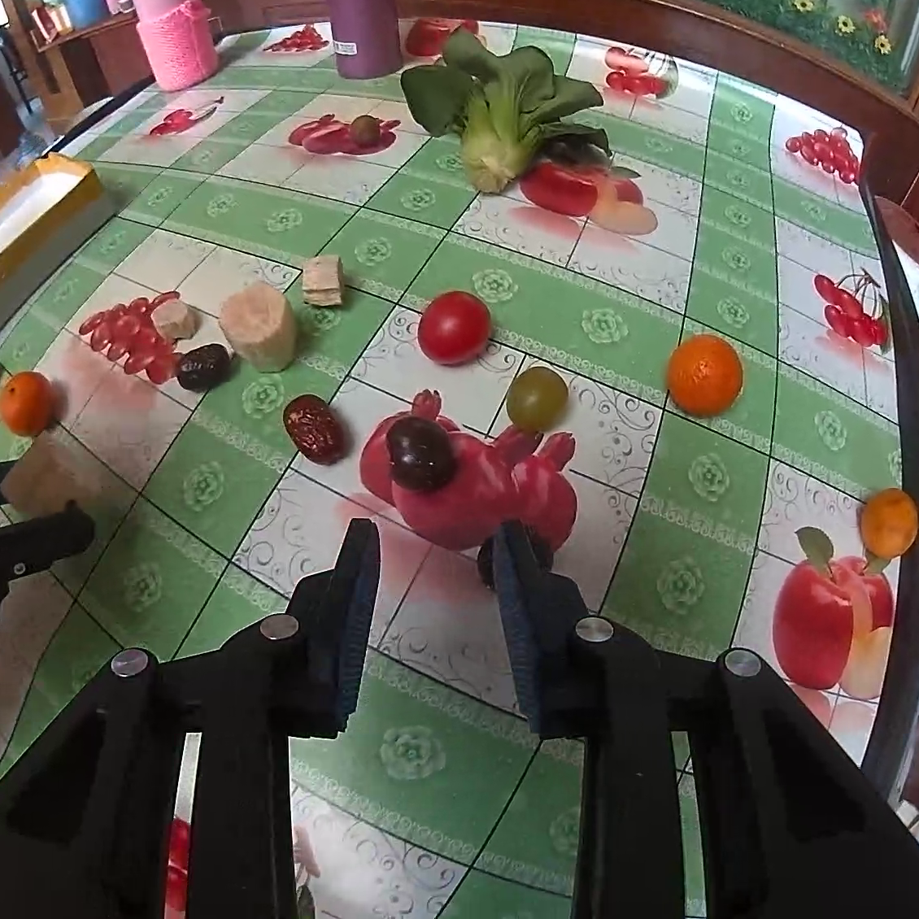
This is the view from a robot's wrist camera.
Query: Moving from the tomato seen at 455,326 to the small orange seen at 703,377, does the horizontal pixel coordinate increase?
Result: Yes.
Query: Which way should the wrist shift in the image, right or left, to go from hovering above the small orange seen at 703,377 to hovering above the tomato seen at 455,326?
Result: Left.
